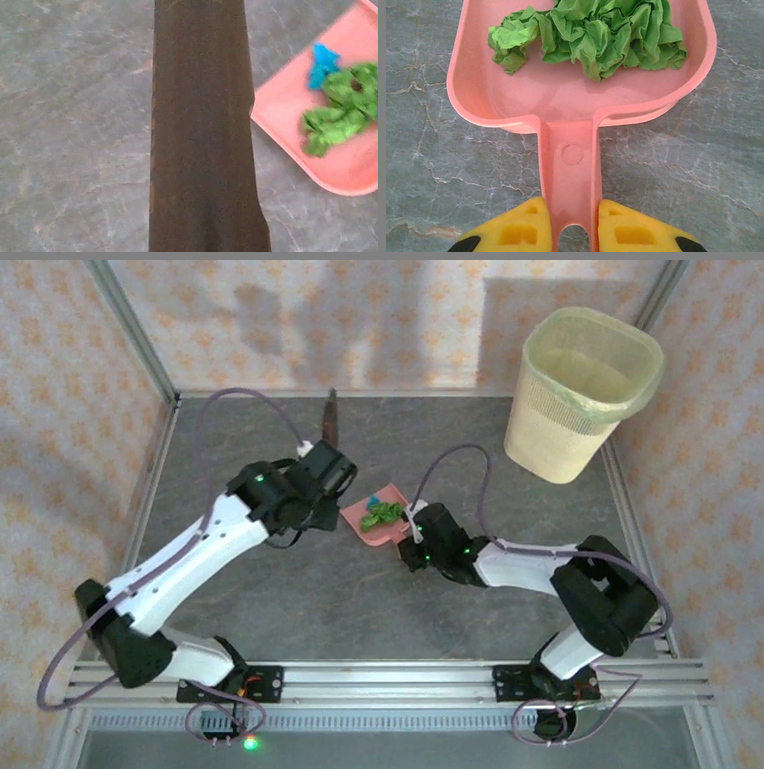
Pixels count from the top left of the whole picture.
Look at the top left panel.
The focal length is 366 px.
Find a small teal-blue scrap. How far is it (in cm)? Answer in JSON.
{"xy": [322, 64], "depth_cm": 30.8}
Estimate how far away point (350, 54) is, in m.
0.32
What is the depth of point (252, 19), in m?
0.33
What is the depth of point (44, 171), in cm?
33.9
